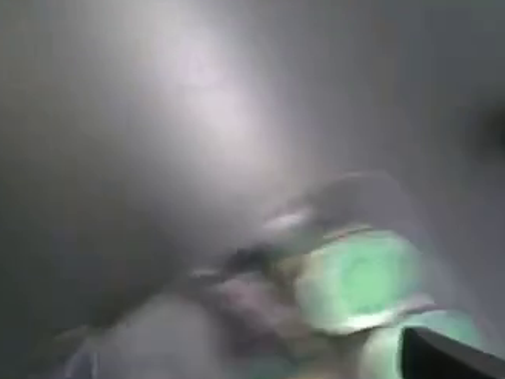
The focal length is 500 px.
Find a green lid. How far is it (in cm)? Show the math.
Pixel: (359, 278)
Opposite edges: (344, 238), (373, 325)
Apparent span = sqrt((373 - 344)**2 + (325 - 238)**2) = 92 px
True span ~ 4.4 cm
Distance = focal length * true span / apparent span = 500 * 4.4 / 92 = 23.9 cm
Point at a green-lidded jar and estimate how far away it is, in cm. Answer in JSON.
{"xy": [379, 361], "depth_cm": 24.0}
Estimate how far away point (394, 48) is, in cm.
33.6
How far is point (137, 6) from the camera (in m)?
0.313
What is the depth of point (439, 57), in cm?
34.0
